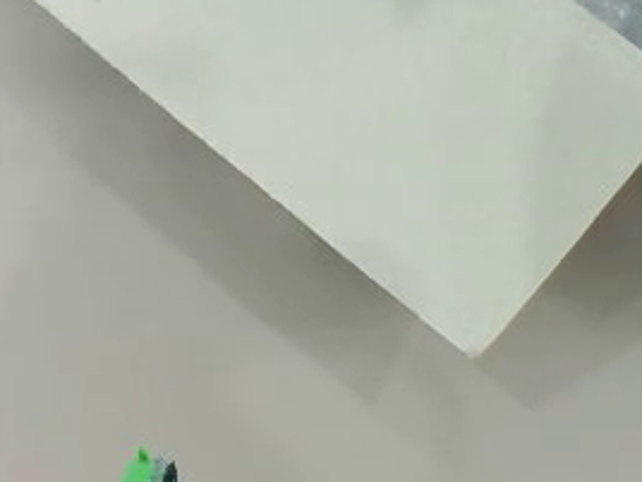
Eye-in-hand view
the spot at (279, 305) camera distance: 15.2in
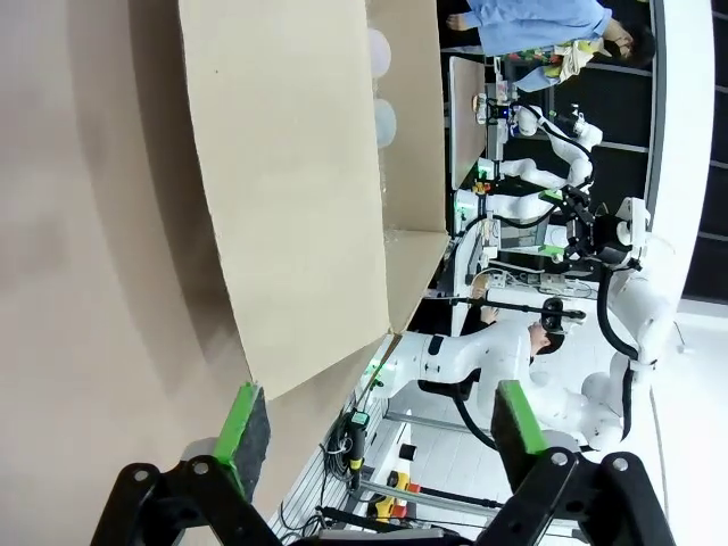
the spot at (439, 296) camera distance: 83.9in
